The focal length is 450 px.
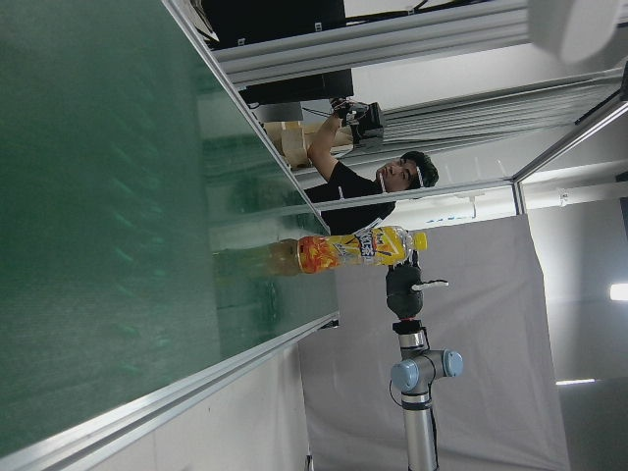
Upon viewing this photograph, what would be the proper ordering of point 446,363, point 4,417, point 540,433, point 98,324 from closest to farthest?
point 4,417
point 98,324
point 446,363
point 540,433

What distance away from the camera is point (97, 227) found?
7.70 inches

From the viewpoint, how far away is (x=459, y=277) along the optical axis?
1.685 m

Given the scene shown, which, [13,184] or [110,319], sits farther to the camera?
[110,319]

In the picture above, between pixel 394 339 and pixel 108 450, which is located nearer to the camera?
pixel 108 450

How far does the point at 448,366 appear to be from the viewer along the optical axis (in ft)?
4.104

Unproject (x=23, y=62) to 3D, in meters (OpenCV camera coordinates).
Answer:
(-0.104, -0.062, 0.161)

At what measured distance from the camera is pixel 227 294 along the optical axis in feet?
1.197

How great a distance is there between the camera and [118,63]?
0.229 m

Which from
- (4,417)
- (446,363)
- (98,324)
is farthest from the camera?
(446,363)

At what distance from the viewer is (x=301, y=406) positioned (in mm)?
1649

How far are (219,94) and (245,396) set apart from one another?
0.790 metres

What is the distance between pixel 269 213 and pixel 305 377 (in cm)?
126.4

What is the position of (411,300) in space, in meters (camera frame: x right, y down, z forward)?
(0.287, 0.197, 1.355)

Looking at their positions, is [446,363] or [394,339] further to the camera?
[394,339]

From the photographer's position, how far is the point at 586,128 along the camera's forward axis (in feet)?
3.706

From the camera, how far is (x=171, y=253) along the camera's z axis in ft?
0.879

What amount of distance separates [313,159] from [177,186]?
6.037 feet

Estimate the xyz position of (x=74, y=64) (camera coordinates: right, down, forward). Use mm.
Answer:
(-102, -72, 190)

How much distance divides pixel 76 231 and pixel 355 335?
1595 millimetres

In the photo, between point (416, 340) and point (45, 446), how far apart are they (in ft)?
4.148

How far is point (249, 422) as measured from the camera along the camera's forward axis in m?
1.021

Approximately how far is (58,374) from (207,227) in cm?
18.2
